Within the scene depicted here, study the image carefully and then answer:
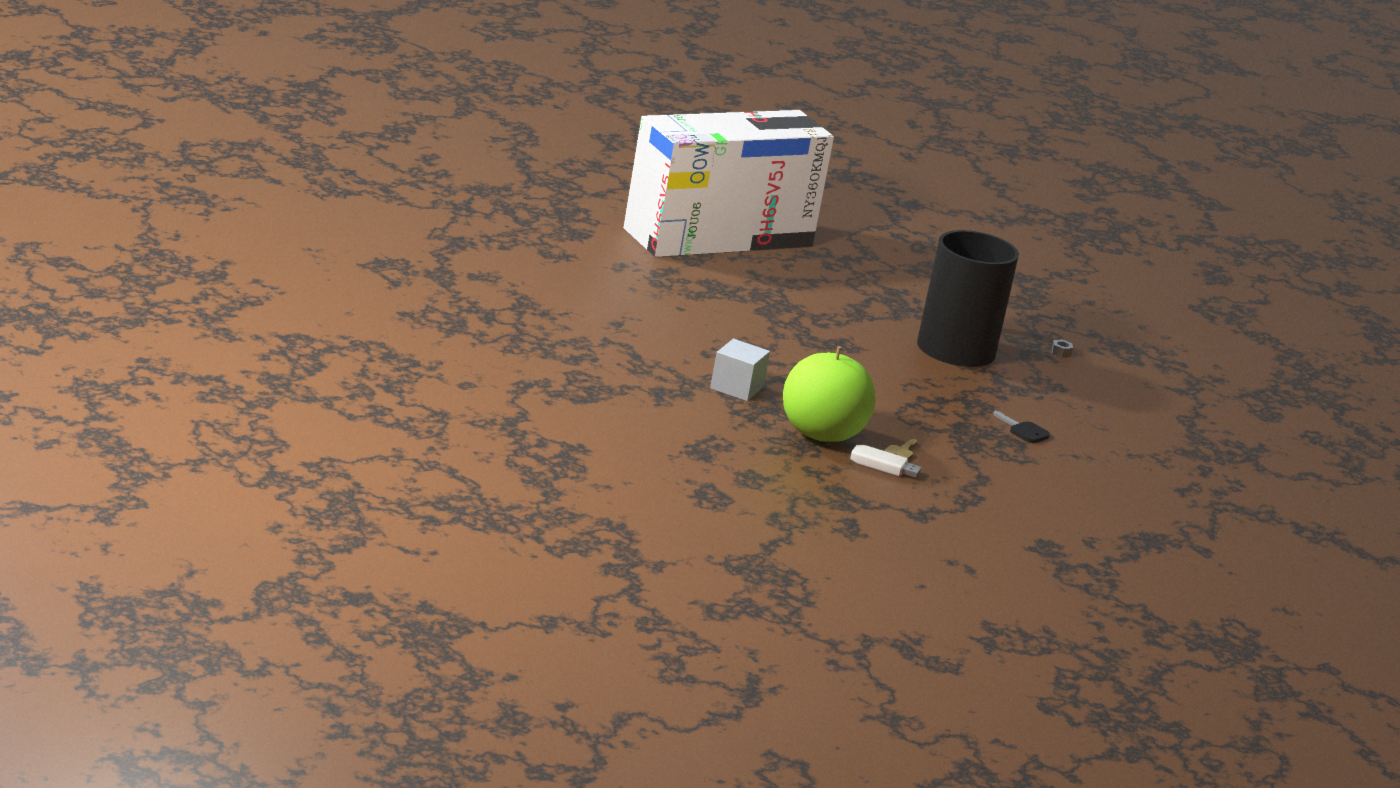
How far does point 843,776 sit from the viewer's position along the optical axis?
5.811 feet

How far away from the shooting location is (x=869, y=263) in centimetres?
251.2

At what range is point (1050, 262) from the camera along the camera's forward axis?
2582 millimetres

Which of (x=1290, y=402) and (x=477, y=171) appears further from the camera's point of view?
(x=477, y=171)

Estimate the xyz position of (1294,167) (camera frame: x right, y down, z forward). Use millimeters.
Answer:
(606, -231, 2919)

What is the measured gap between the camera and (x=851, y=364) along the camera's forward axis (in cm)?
216.4

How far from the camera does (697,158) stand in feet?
7.942

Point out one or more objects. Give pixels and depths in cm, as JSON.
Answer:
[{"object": "key", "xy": [1024, 429], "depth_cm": 225.2}, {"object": "box", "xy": [727, 182], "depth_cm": 244.7}]

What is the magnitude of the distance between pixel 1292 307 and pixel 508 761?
1112 mm

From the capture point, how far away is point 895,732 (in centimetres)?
182.7

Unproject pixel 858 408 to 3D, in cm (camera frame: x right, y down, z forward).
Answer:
(11.9, 1.1, 215.2)

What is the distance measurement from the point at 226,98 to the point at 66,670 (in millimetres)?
983

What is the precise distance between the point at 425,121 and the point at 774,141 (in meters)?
0.374

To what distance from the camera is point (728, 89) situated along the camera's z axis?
285.6 cm

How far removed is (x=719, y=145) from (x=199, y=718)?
877 millimetres

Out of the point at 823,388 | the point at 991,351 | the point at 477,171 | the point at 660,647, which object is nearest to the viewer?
the point at 660,647

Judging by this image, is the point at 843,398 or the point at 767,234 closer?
the point at 843,398

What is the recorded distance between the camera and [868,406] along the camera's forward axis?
7.089 ft
